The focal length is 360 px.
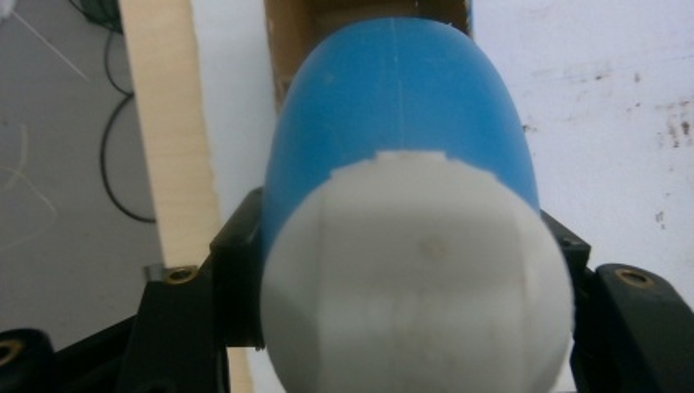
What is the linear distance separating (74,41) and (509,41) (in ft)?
4.362

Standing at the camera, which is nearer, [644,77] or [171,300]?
[171,300]

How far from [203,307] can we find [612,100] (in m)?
0.375

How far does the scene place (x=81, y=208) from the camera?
3.819 ft

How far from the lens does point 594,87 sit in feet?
1.025

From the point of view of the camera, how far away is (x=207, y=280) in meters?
0.072

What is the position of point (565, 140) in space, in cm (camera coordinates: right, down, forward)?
(19.7, -5.1, 31.9)

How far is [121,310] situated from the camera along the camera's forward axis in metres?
1.197

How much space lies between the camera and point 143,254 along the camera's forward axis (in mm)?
1160

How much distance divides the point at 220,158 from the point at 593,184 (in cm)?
35.8

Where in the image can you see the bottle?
(400, 140)

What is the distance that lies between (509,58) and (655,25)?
121 mm

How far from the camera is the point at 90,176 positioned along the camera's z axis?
1149mm

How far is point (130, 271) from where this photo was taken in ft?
3.849

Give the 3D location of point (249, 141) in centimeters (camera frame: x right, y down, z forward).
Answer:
(-9.8, -5.5, 35.7)

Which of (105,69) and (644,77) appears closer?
(644,77)

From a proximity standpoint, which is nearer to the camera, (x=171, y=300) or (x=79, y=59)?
(x=171, y=300)

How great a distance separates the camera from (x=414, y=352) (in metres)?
0.052
